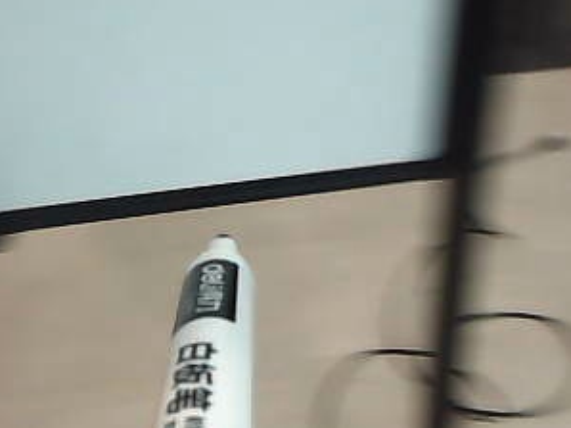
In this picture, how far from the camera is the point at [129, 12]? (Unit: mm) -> 486 mm, roughly.
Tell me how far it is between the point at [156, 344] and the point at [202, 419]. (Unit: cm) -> Roughly 135.8 cm.
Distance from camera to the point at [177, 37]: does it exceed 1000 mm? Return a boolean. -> false
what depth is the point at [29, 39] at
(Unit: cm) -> 48.5 cm.
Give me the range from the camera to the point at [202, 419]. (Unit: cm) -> Maybe 10.9 cm.
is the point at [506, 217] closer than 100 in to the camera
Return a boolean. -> true
